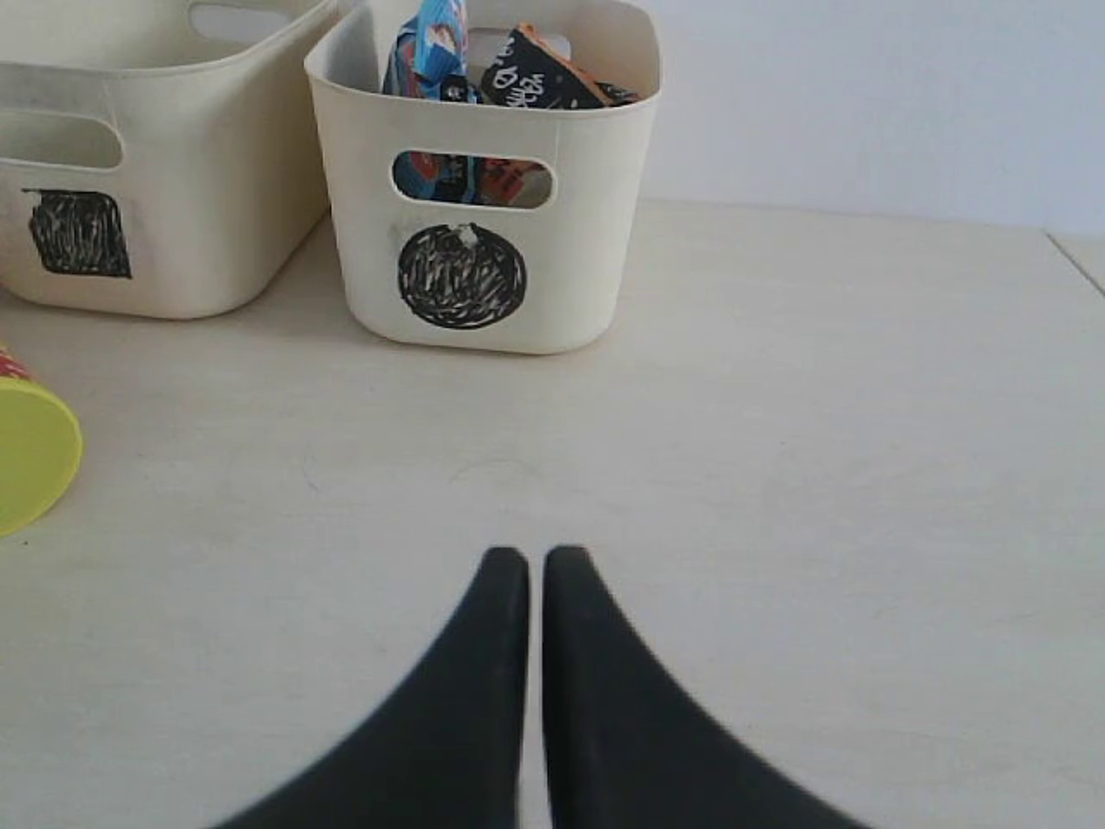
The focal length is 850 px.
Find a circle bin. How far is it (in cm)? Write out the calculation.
Pixel: (558, 251)
Edge pixels: (328, 177), (639, 177)
Span in the image = 639 - 328 = 311 px
Actual span ≈ 15.5 cm
Distance = focal length · actual span / span in the image = 850 · 15.5 / 311 = 42.4 cm
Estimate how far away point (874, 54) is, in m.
0.58
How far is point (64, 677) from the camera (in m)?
0.30
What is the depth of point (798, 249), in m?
0.60
